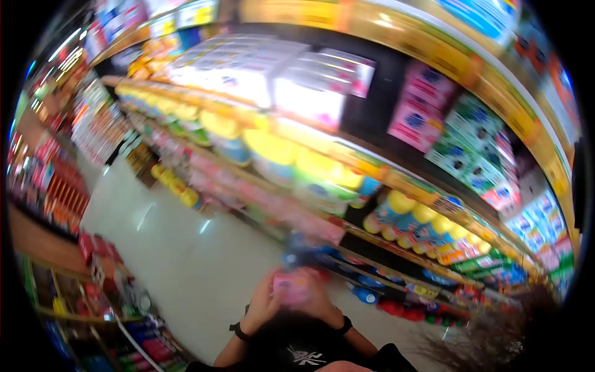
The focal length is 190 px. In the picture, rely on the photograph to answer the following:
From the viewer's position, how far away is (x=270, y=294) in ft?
1.169

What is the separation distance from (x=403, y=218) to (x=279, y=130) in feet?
1.022

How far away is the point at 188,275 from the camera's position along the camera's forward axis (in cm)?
168.6

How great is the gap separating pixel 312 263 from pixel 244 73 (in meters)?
1.168

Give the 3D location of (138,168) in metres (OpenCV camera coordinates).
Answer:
(-1.637, -0.187, 1.441)

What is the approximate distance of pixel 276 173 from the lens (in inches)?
18.90

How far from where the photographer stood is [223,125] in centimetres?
43.9

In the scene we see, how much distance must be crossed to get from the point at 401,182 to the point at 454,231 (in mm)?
227

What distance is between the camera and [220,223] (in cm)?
168.1

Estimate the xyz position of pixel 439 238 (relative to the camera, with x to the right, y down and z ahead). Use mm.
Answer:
(338, 125, 347)

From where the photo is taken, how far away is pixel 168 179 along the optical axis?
4.995 ft

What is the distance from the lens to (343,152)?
27.3 cm

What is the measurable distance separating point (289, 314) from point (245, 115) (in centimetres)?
40.8

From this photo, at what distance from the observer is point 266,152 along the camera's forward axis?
0.428 meters

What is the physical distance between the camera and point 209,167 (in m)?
0.864

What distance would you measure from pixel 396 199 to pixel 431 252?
0.289 metres

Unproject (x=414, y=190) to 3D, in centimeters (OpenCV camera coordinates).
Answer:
(17.7, 0.6, 25.0)
